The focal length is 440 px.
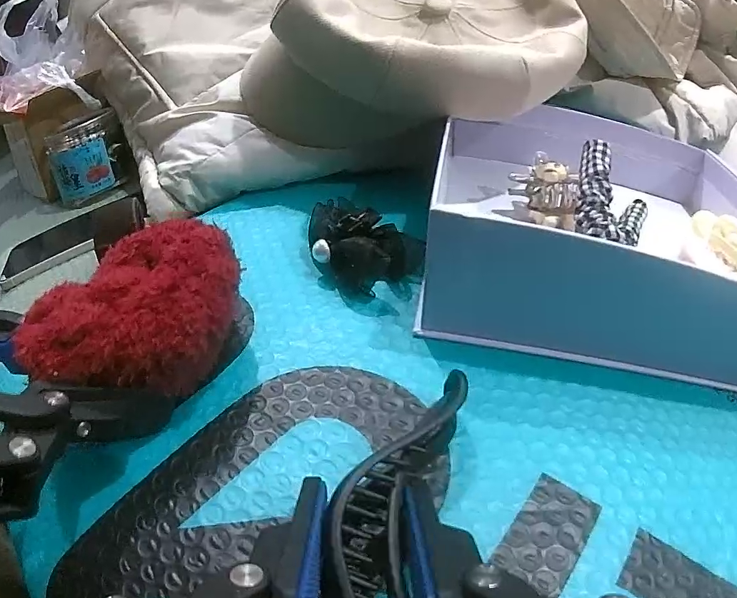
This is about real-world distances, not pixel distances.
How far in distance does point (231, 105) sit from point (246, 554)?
0.952ft

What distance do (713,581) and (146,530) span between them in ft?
0.627

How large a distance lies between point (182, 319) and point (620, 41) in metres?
0.419

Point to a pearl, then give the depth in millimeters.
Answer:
[321,251], 210 millimeters

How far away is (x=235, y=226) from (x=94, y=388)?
16.6cm

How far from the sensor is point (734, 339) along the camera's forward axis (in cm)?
14.0

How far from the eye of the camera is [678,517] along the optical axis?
11.0 cm

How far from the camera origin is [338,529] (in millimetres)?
94

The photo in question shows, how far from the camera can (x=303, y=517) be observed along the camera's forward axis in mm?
91

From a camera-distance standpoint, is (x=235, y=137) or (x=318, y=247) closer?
(x=318, y=247)

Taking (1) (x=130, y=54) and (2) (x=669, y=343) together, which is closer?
(2) (x=669, y=343)

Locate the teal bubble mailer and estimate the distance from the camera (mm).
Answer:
(615,454), 133 mm

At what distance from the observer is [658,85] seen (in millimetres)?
345

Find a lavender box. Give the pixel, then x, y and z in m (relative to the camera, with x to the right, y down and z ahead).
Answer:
(615, 304), at (0.095, -0.001, 0.150)

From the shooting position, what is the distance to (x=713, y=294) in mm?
133

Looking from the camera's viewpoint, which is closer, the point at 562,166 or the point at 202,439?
the point at 202,439

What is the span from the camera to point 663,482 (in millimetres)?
122

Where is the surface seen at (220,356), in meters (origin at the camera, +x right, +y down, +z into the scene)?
(-0.061, 0.023, 0.173)

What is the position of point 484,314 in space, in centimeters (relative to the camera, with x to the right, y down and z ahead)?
(4.6, 0.5, 16.9)

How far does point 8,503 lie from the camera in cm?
6.7
